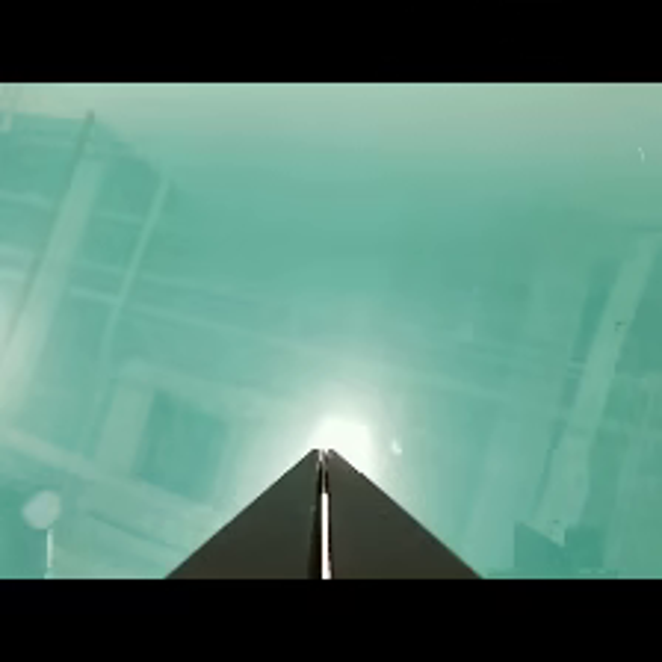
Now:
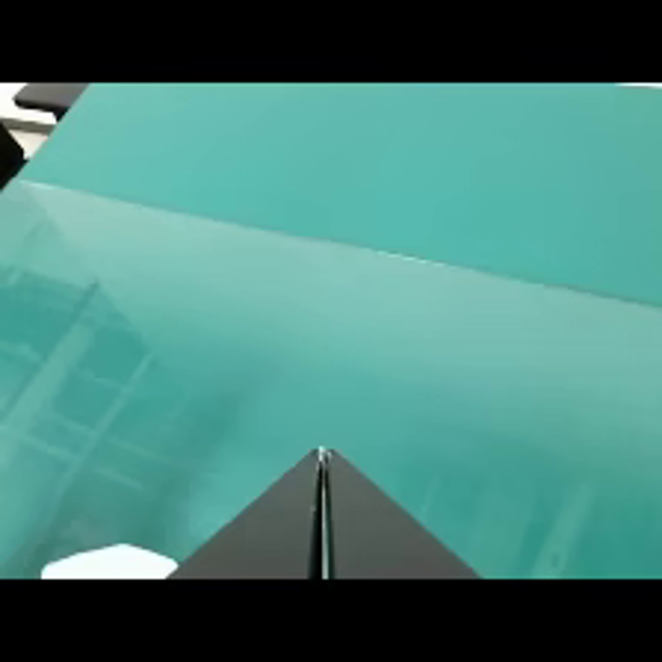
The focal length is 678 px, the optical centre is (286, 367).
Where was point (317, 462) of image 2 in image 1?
on the gripper
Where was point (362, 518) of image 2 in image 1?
on the gripper
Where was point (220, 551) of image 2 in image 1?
on the gripper
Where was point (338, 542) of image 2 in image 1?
on the gripper
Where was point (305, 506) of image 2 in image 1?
on the gripper
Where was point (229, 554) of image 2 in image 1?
on the gripper
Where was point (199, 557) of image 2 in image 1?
on the gripper
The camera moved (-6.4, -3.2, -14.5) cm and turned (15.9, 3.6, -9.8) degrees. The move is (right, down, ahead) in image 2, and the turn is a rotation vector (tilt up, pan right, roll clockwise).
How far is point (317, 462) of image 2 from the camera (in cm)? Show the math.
Same point in image 1: it moves with the camera, so can't triangulate
Estimated depth: about 15.9 cm
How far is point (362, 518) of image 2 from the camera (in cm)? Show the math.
Same point in image 1: it moves with the camera, so can't triangulate
Estimated depth: about 12.5 cm
